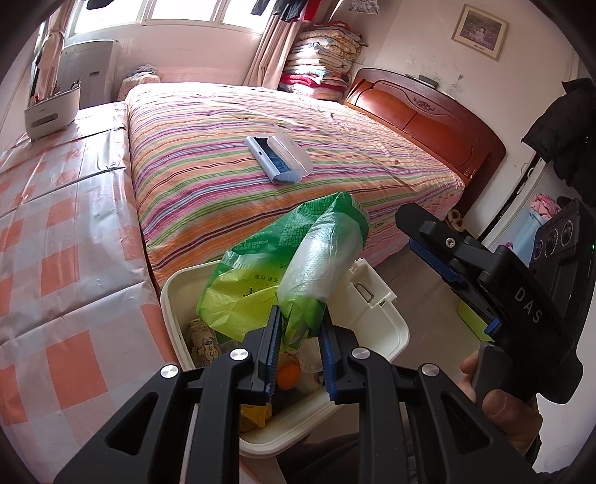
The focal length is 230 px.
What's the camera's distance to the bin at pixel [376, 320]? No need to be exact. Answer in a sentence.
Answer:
Along the camera's viewing axis, the bin at pixel [376, 320] is 26 cm out.
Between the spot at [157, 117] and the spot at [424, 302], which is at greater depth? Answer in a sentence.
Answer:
Between the spot at [424, 302] and the spot at [157, 117], the one that lies farther from the camera is the spot at [424, 302].
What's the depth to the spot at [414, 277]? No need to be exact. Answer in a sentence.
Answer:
The camera sees the spot at [414, 277] at a depth of 119 cm.
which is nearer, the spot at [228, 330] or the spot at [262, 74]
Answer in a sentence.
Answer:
In this photo, of the spot at [228, 330] and the spot at [262, 74], the one closer to the camera is the spot at [228, 330].
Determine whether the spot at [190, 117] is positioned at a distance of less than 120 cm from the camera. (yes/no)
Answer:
yes
